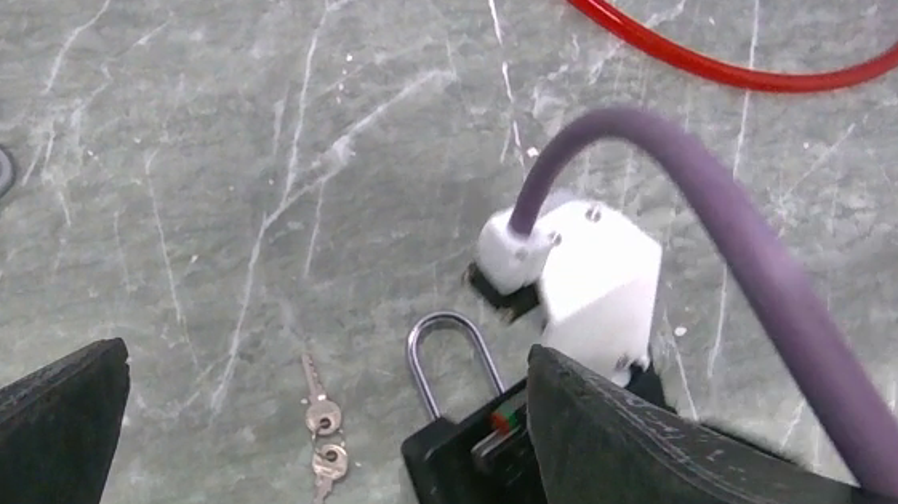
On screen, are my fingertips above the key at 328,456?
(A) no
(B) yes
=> B
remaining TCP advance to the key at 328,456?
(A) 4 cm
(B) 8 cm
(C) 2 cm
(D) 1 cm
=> B
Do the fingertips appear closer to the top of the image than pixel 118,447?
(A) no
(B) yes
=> B
